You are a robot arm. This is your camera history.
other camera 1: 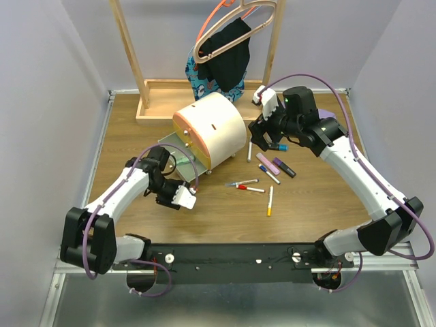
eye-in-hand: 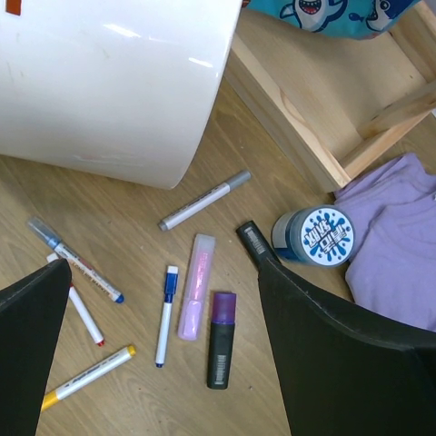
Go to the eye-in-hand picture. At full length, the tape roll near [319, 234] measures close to 8.6 cm.
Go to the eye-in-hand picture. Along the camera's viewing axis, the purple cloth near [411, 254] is 41.5 cm out.
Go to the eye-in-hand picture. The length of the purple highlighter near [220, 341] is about 10.8 cm.
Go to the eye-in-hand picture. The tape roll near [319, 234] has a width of 5.7 cm.
